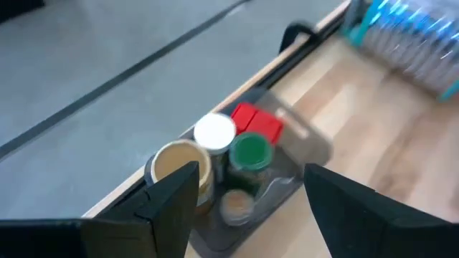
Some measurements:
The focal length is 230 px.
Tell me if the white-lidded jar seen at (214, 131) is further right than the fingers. No
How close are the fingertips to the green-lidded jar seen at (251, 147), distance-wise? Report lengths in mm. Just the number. 136
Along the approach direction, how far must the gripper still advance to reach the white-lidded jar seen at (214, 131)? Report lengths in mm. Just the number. 141
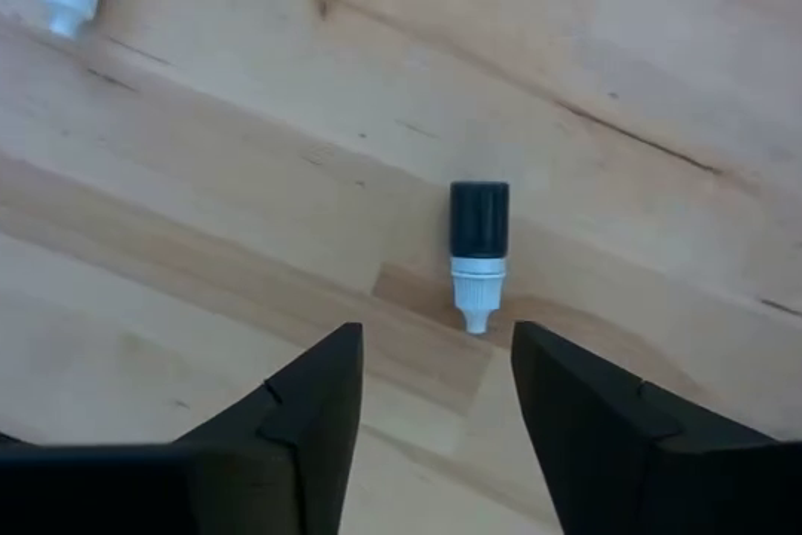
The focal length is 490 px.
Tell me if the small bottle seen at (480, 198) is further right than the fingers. Yes
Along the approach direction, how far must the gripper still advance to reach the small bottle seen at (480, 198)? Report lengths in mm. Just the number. 53
